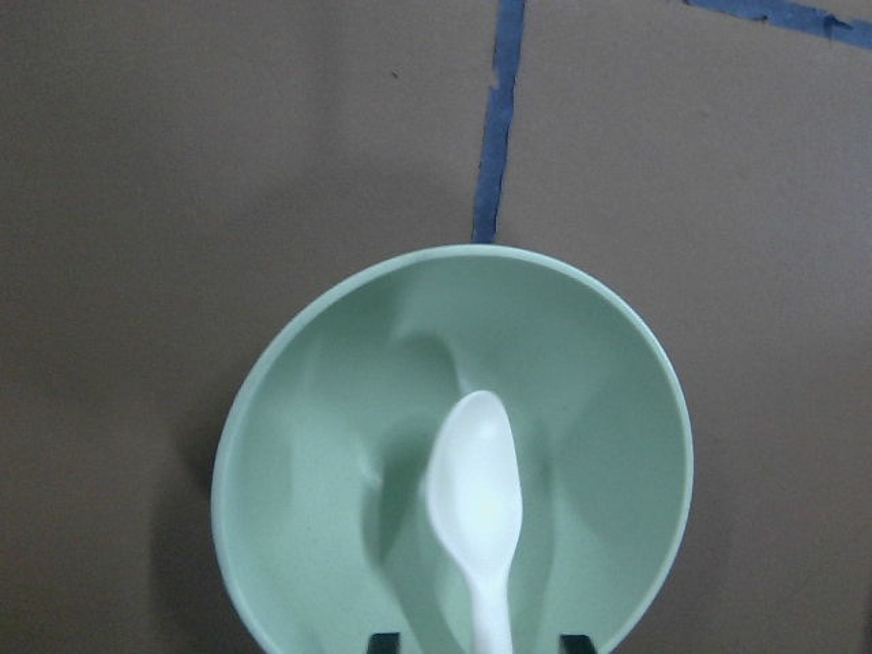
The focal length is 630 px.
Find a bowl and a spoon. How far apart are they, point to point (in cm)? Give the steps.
Bowl: pixel (314, 395), depth ≈ 19.4 cm
Spoon: pixel (477, 489), depth ≈ 18.6 cm
Offset across the image ≈ 5.6 cm
Depth offset = 19.4 - 18.6 = 0.8 cm
Straight-line distance = √(offset across the image² + depth offset²) = √(5.6² + 0.8²) = 5.7 cm
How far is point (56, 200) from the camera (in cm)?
19.3
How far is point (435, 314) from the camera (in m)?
0.198
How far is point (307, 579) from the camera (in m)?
0.191
